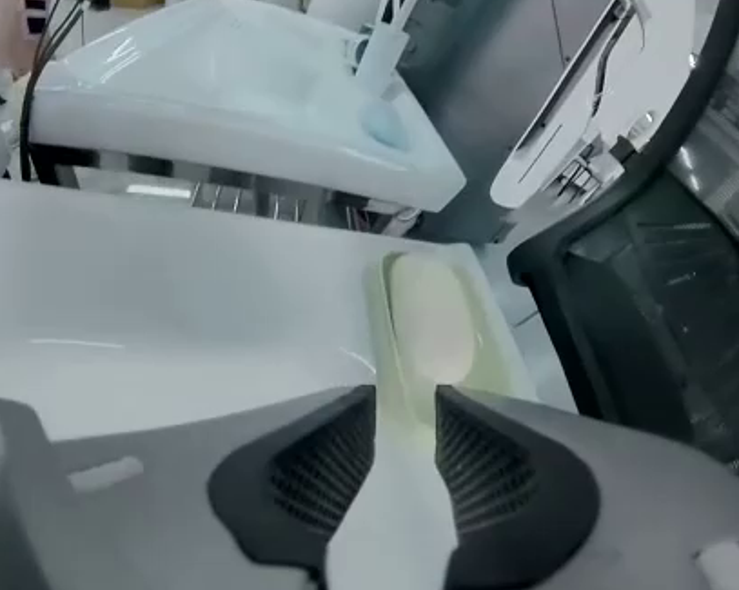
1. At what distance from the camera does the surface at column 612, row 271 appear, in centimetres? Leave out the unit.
28.6
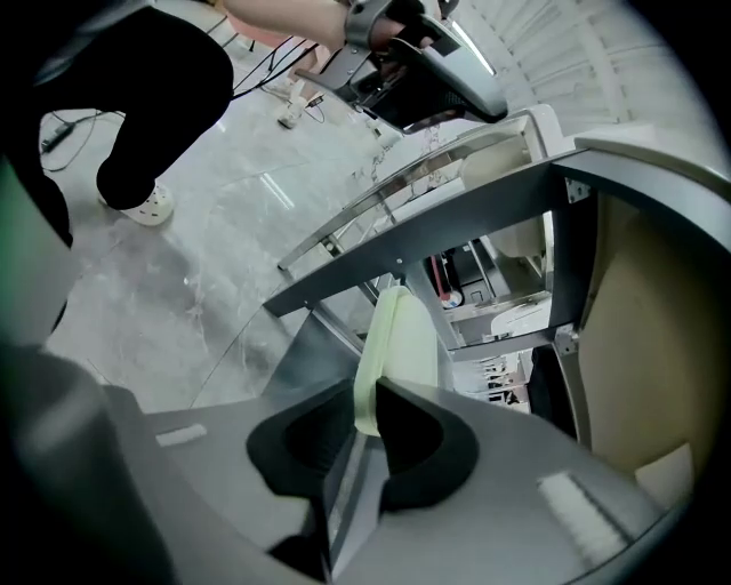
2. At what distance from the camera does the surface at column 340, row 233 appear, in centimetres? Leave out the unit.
88.6
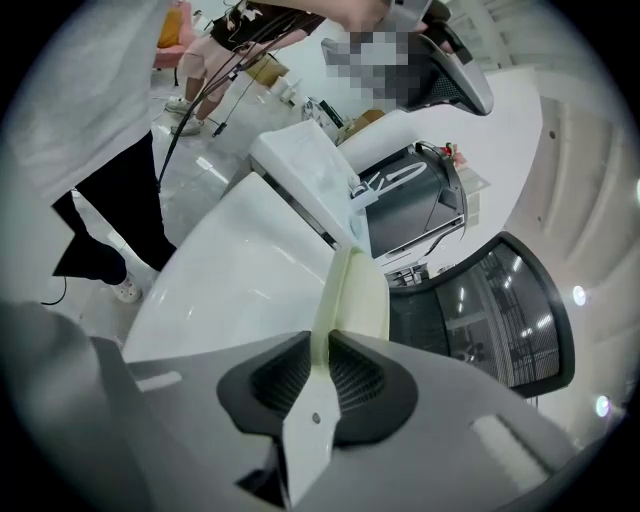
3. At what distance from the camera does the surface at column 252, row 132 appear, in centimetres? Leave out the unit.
140.7
